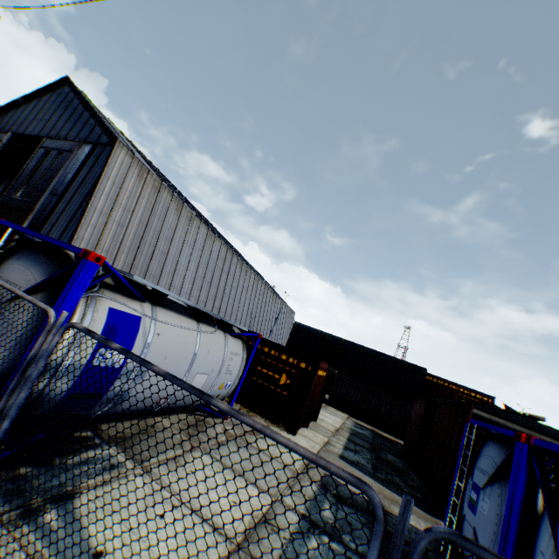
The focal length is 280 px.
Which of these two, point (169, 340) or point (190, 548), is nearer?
point (190, 548)

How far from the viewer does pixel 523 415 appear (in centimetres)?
910

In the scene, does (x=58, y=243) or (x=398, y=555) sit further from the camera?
(x=58, y=243)

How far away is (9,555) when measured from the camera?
2.70m

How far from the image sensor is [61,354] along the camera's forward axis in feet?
13.1

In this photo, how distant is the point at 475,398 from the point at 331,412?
12964mm

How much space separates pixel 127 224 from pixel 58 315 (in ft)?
59.7

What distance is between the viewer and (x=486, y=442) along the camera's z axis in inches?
240

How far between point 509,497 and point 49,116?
3457cm

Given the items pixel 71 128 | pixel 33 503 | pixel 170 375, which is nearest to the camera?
pixel 170 375

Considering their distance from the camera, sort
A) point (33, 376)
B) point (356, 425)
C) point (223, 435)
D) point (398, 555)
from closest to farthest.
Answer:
1. point (398, 555)
2. point (33, 376)
3. point (223, 435)
4. point (356, 425)

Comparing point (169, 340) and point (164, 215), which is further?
point (164, 215)

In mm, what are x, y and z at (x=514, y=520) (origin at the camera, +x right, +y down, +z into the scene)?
(3432, 3521, 4090)

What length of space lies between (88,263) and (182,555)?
4.00 meters

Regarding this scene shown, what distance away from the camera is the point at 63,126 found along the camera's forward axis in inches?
877

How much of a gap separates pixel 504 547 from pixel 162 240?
23.9m

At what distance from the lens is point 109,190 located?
18.2m

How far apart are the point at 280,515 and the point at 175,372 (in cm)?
350

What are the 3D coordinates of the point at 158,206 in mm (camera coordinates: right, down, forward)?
(-9650, -5818, 22297)

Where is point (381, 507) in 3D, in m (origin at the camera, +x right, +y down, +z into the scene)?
(0.65, 1.45, 1.77)

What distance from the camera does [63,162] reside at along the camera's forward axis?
2002 centimetres

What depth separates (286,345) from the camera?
1080 inches

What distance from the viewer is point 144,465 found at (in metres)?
5.01
